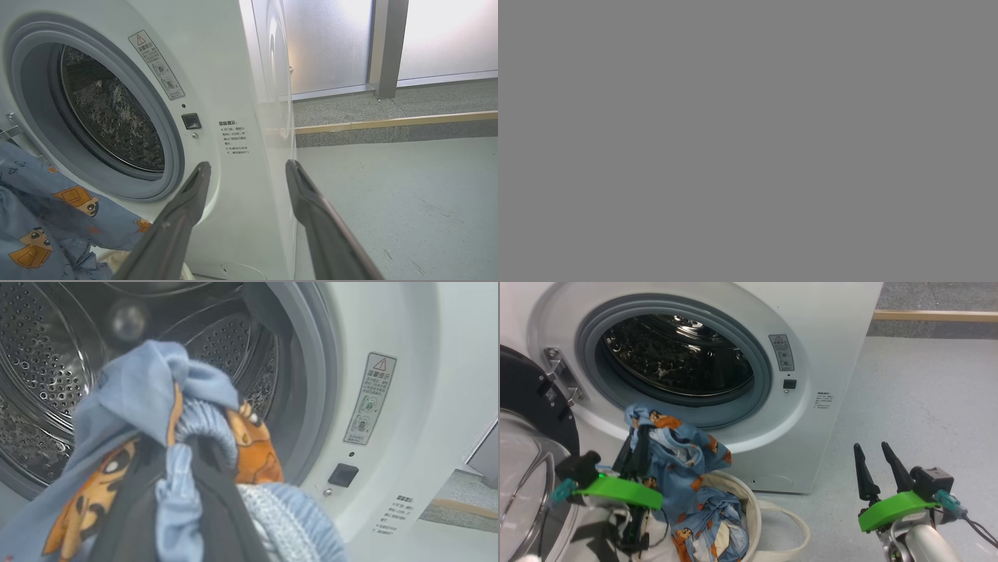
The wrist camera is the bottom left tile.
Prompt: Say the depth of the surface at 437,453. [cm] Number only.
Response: 34.3

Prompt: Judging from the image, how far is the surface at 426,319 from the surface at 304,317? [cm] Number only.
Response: 9.4

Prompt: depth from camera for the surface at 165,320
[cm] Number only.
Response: 56.5

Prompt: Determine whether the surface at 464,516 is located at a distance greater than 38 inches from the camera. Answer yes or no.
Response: Yes

